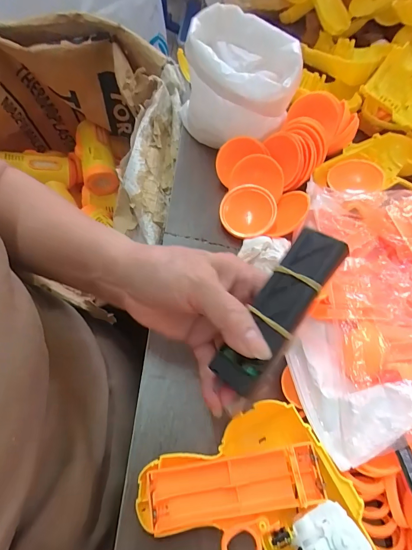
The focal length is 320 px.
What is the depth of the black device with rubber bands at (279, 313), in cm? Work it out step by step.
Endpoints: (329, 236), (225, 386)
Physical size ~ 11.1 cm
Size in the image = sqrt((329 - 225)**2 + (386 - 236)**2) = 183 px
Distance from the camera = focal length * physical size / size in the image = 320 * 11.1 / 183 = 19.4 cm
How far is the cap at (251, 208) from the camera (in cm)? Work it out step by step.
Endpoints: (219, 212), (277, 212)
Physical size ~ 5.8 cm
Size in the image = 277 - 219 = 58 px
Distance from the camera = focal length * physical size / size in the image = 320 * 5.8 / 58 = 32.0 cm
